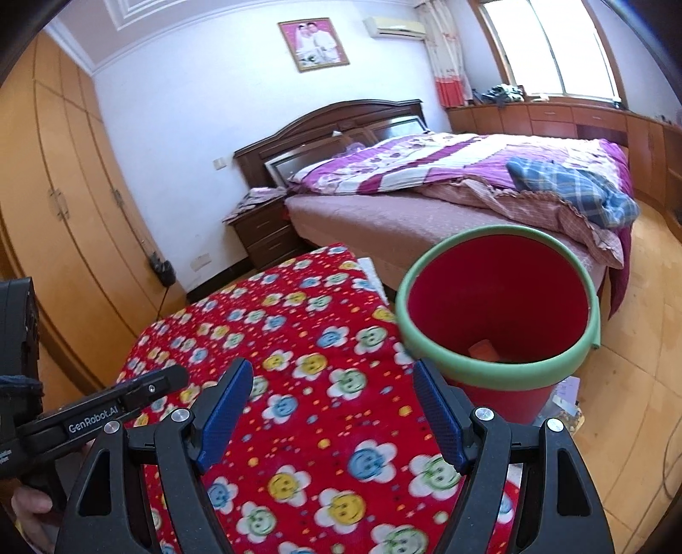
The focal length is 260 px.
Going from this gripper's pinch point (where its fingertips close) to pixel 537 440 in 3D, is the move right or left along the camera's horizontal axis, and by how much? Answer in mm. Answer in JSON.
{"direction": "right", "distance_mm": 65}

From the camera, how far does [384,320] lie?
293 mm

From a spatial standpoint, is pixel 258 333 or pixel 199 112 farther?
pixel 199 112

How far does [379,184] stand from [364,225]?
0.940 feet

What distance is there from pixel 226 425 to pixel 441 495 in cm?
14.9

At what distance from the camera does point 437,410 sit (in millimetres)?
84

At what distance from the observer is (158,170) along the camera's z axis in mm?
1581

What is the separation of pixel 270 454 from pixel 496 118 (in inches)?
130.39

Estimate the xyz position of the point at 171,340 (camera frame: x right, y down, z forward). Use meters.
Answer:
(-0.340, 0.101, 0.464)

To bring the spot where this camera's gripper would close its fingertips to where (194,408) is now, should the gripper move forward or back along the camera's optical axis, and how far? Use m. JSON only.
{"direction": "back", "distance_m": 0.054}

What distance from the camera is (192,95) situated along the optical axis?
4.795 feet

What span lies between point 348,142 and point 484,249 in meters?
2.18

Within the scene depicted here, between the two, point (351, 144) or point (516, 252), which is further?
point (351, 144)

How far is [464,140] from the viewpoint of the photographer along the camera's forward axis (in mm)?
1630

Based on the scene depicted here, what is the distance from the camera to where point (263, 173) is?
1.97 m

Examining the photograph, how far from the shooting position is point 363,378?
0.24 metres

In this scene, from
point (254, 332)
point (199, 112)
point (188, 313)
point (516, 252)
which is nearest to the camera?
point (516, 252)

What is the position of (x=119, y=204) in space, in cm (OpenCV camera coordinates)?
(-141.4, -56.9, 122.4)

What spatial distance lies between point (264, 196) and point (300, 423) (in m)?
1.88

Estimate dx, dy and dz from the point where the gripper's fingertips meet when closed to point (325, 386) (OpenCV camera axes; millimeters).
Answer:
(-11, 58, 123)

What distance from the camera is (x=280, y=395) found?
262mm

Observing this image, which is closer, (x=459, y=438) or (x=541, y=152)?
(x=459, y=438)

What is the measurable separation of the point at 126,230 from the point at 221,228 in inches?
33.59

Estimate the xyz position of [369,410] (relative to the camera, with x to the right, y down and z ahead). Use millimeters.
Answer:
(30, 102, 211)

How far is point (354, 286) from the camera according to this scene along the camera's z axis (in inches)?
14.97

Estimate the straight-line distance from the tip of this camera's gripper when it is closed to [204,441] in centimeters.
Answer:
7.8

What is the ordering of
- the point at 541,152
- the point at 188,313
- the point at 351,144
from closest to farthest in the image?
the point at 188,313, the point at 541,152, the point at 351,144
